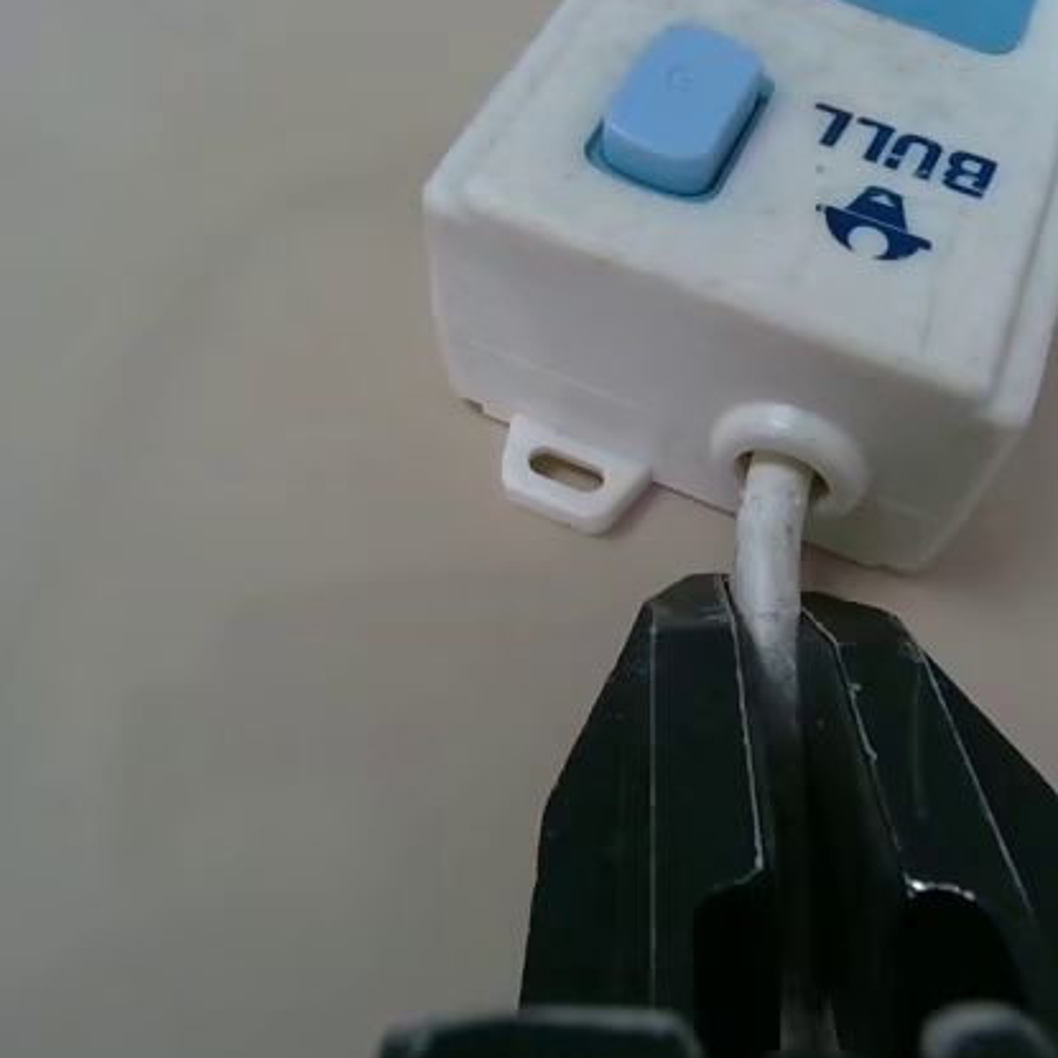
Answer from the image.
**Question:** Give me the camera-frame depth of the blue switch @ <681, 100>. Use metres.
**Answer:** 0.096 m.

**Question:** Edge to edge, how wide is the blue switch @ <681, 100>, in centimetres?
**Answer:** 1.3 cm.

